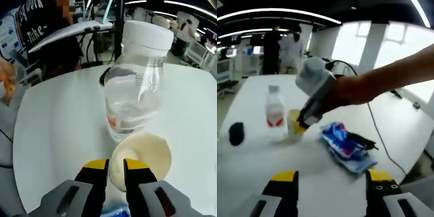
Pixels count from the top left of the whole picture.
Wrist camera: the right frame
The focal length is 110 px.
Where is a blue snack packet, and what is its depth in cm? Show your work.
Position in the image: (343, 147)
Opposite edges: (334, 159), (355, 140)
Apparent size = √((355 − 334)² + (159 − 140)²) = 28 px
Real size ≈ 8.8 cm
Depth = focal length × real size ÷ apparent size = 110 × 8.8 ÷ 28 = 34.6 cm
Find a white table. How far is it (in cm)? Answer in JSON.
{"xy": [334, 191], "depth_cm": 23.4}
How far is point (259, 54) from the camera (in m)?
2.197
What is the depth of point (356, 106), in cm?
68.3
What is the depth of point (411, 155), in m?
0.414
